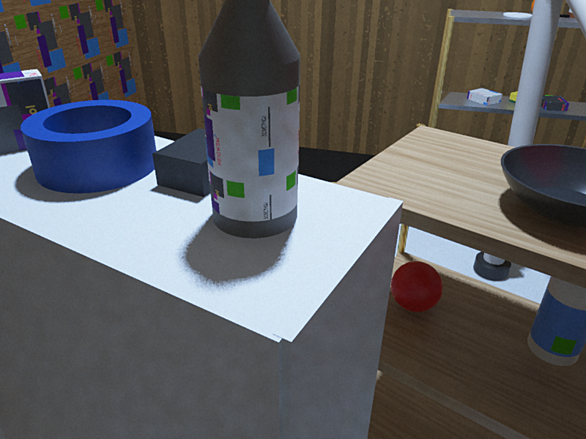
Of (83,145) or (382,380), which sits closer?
(83,145)

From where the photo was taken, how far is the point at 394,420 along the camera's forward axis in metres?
0.730

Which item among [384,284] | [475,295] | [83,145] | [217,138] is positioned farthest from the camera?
[475,295]

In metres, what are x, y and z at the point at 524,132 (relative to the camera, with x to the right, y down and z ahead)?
(0.443, -0.168, 0.909)

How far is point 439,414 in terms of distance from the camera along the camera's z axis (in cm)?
74.0

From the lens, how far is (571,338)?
535 millimetres

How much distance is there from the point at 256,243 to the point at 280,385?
10.6 cm

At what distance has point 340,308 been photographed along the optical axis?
330 millimetres

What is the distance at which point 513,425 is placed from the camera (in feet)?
1.607

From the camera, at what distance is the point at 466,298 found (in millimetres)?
658

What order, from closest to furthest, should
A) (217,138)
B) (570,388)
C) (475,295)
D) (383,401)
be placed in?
(217,138), (570,388), (475,295), (383,401)

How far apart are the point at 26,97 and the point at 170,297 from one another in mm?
303

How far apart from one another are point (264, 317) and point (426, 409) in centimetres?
57.1

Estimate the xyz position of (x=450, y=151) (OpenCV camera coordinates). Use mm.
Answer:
(190, -83, 572)

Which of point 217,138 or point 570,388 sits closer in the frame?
point 217,138

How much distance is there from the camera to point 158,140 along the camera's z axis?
51.6cm

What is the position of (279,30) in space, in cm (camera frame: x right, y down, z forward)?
(-0.9, -12.0, 29.9)

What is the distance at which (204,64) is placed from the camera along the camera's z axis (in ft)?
0.992

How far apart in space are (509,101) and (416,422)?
1345 millimetres

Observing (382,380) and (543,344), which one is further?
(382,380)

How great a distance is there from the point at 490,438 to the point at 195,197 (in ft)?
1.943

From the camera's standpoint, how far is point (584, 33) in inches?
28.01

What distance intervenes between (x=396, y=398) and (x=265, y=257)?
537 mm
